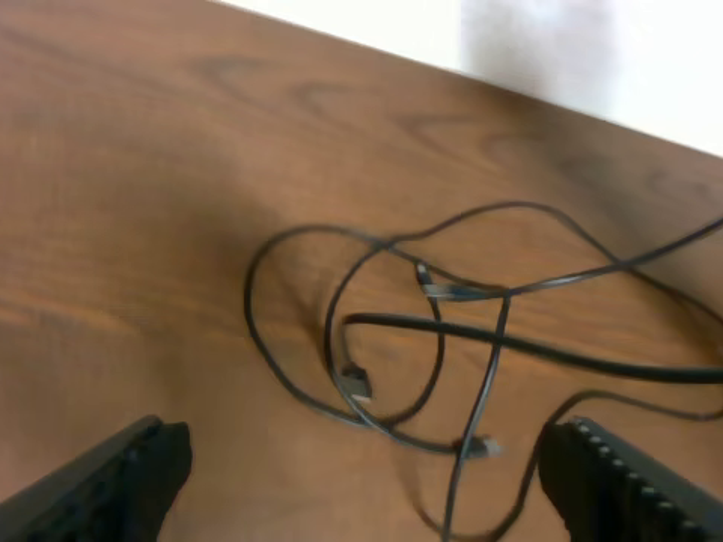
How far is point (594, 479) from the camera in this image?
0.081 m

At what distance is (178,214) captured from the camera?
1.200 ft

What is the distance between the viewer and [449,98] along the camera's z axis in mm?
539

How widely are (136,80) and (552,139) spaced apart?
444mm

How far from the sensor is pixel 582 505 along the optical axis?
86mm

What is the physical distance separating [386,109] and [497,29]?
0.500 ft

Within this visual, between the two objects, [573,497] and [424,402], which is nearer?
[573,497]

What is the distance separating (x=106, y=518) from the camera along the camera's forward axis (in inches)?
2.95

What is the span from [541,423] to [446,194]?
0.727 ft

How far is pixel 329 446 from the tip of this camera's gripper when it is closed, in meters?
0.248

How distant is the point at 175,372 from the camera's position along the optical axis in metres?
0.316

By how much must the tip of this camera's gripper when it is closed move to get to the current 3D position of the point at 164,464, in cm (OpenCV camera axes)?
(-3.9, 0.4, 0.0)

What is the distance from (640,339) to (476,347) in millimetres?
193

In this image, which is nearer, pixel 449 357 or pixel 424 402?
pixel 424 402

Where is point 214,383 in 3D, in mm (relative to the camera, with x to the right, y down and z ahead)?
(-96, 73, 321)

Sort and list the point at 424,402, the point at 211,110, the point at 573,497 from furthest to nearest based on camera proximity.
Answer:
the point at 211,110, the point at 424,402, the point at 573,497

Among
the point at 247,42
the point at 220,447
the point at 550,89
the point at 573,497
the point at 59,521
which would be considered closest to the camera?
the point at 59,521

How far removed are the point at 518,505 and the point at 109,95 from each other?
1.463 ft

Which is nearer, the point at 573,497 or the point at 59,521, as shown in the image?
the point at 59,521

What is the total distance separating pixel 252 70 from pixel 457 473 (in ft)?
1.279

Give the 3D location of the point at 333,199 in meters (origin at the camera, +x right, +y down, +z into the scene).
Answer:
(-0.024, -0.061, 0.422)

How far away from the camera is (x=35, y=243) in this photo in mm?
322

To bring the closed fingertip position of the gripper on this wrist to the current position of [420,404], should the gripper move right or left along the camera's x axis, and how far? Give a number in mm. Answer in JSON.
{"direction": "right", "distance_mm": 44}

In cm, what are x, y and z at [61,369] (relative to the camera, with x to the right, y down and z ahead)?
(-18.0, 5.9, 29.4)

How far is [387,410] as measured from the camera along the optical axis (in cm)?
35.3

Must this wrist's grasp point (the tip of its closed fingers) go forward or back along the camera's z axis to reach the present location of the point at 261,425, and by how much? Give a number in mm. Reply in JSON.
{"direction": "forward", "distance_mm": 224}

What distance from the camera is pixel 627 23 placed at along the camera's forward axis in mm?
511
